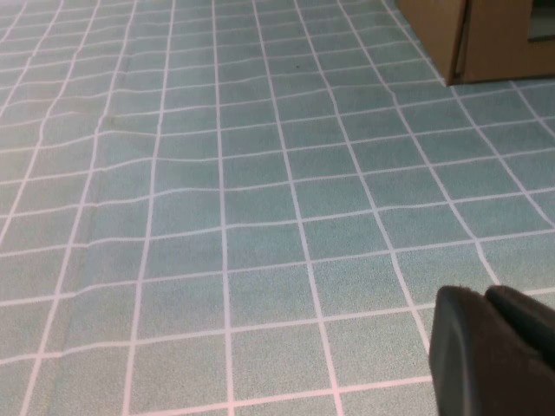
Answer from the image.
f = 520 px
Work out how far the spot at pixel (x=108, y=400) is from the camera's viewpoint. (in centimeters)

About 23.3 centimeters

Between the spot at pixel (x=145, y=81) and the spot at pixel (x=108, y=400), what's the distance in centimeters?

About 28.8 centimeters

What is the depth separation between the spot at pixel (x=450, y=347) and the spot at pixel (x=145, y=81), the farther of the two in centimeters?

About 34.1 centimeters

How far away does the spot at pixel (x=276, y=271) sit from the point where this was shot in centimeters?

About 28.1 centimeters

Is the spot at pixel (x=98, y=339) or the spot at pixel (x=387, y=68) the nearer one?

The spot at pixel (x=98, y=339)

